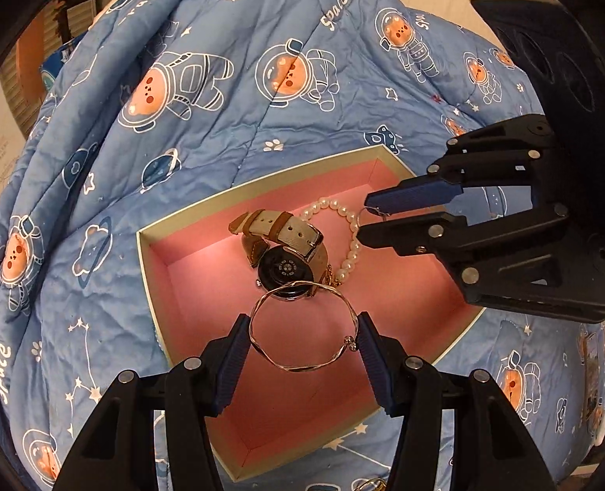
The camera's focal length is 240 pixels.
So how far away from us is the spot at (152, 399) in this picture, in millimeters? 58mm
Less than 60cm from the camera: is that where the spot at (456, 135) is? yes
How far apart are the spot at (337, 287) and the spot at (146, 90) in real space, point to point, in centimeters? 23.5cm
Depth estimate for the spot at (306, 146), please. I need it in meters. 0.237m
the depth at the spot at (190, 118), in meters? 0.188m
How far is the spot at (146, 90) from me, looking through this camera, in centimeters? 14.4cm
